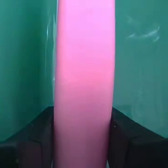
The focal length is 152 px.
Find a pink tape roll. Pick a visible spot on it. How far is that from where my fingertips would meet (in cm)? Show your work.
Where the fingertips would meet: pixel (76, 110), depth ≈ 10.9 cm
Pink tape roll: pixel (84, 60), depth ≈ 7.4 cm
Ahead = object depth - fingertip depth = 7.4 - 10.9 = -3.5 cm
Right of the fingertips ≈ 0.1 cm
Down from the fingertips ≈ -3.0 cm
Distance = √(ahead² + right² + down²) = √((-3.5)² + 0.1² + (-3.0)²) = 4.6 cm
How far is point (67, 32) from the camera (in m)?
0.074
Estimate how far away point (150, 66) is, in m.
0.152
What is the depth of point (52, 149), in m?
0.086
